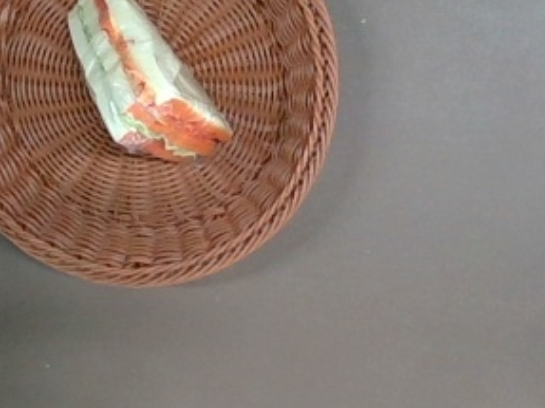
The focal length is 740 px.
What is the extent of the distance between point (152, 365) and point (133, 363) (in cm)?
1.6

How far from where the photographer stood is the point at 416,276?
601 mm

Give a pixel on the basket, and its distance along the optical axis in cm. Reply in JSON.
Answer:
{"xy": [21, 171], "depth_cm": 56.9}

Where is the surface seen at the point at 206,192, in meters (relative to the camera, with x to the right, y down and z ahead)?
(-0.052, -0.009, 0.576)

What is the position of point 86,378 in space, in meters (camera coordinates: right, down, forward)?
(-0.159, 0.149, 0.619)

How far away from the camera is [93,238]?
1.864ft

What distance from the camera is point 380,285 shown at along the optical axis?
603 millimetres

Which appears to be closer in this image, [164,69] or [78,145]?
[164,69]

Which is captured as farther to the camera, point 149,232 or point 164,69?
point 149,232

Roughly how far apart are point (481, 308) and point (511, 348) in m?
0.043

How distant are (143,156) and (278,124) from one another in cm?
10.7

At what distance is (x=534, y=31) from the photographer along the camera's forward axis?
0.569 metres

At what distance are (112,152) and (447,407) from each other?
13.67 inches

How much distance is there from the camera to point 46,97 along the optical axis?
56.8 centimetres

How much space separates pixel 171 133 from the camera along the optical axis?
0.491m

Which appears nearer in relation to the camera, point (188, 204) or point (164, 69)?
point (164, 69)

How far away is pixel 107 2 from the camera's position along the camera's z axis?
50.8 centimetres

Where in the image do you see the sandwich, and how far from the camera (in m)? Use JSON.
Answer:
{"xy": [139, 73], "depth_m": 0.465}

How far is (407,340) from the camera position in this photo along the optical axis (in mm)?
610
